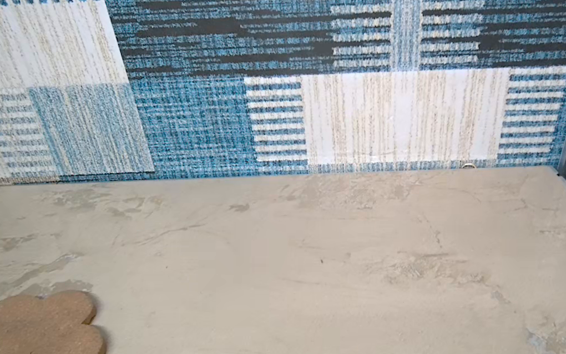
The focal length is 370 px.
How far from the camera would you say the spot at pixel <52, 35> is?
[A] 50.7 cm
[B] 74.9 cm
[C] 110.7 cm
[A] 50.7 cm
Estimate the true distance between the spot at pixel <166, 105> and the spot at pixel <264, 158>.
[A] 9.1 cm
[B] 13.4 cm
[B] 13.4 cm
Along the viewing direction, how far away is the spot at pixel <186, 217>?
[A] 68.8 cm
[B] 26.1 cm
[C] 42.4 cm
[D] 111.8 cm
[C] 42.4 cm
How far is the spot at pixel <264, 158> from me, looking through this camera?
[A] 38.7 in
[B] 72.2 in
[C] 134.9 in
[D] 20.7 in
[D] 20.7 in
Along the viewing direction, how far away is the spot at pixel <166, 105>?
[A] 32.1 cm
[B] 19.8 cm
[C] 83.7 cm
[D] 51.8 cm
[D] 51.8 cm
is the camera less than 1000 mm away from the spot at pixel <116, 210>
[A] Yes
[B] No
[A] Yes
